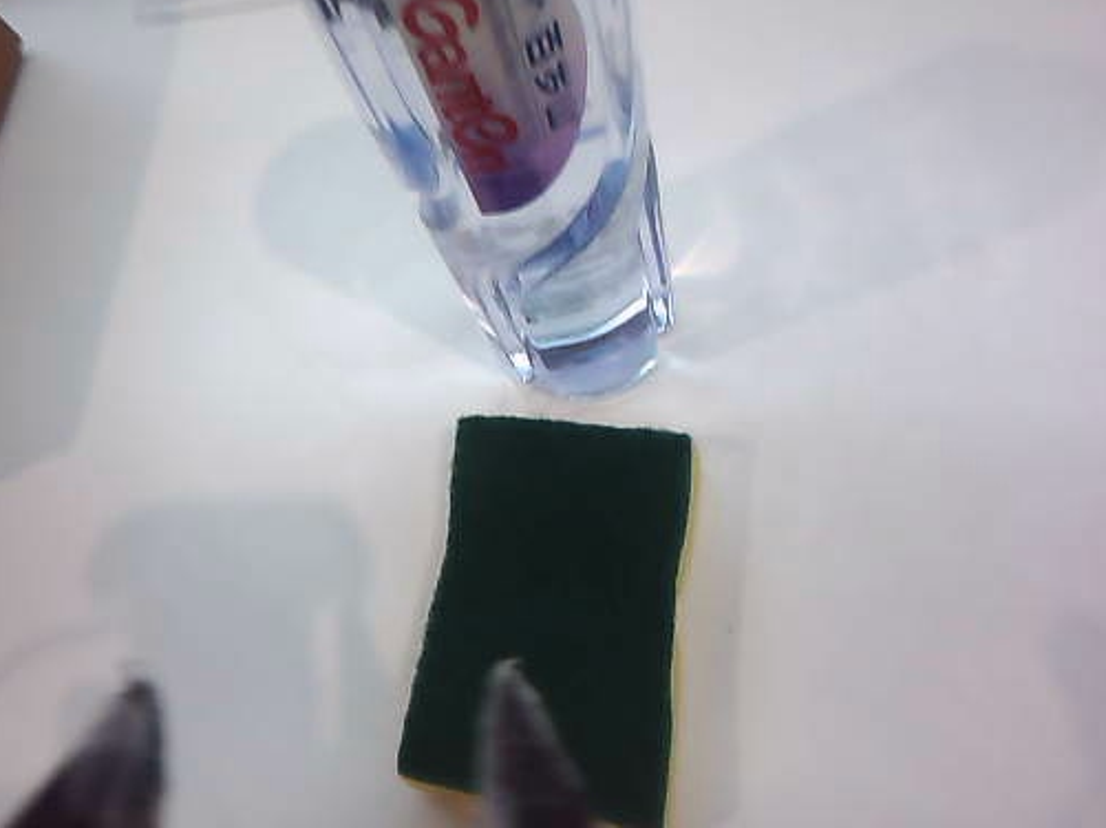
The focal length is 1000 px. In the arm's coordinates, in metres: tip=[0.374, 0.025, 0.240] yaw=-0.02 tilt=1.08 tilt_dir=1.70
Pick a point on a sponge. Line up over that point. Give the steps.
Sponge: pixel (566, 539)
Where the gripper would land: (610, 806)
Gap right in the image ≈ -0.004 m
Gap up in the image ≈ 0.064 m
Image right, in the arm's axes = (cos(yaw), sin(yaw)) = (cos(-0.02), sin(-0.02)) = (1.000, -0.020)
Image up, in the arm's axes = (-sin(yaw), cos(yaw)) = (0.020, 1.000)
Move = gap right × image right + gap up × image up = -0.004 × (1.000, -0.020) + 0.064 × (0.020, 1.000) = (-0.003, 0.064) m
New position = tip + move = (0.374, 0.025) + (-0.003, 0.064) = (0.371, 0.089) m
Length of the move = √((-0.003)² + 0.064²) = 0.064 m
Lined up before the move (within 0.02 m)? 0.064 ≥ 0.02, so no
